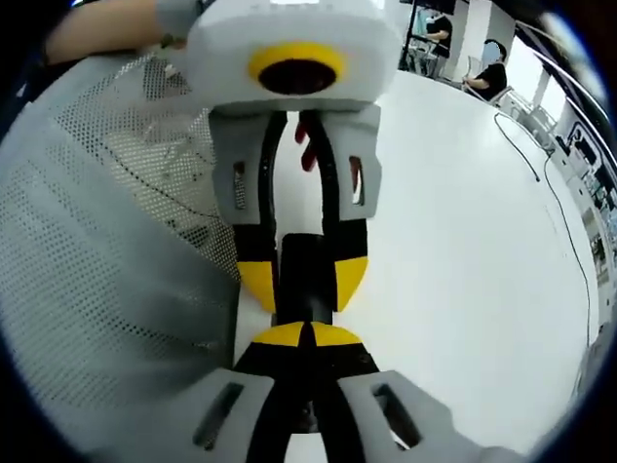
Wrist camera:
Please report the distance between the lens and the surface at (449, 117). Answer in inches.
The camera is separated from the surface at (449, 117) by 12.7 in.

Using depth, how far is the surface at (286, 168) from the surface at (368, 253) (inches)?
The distance separating the surface at (286, 168) and the surface at (368, 253) is roughly 5.1 in.

Is it the surface at (286, 168) or the surface at (221, 128) that's closer to the camera?
Depth-wise, of the surface at (286, 168) and the surface at (221, 128), the nearer is the surface at (221, 128).

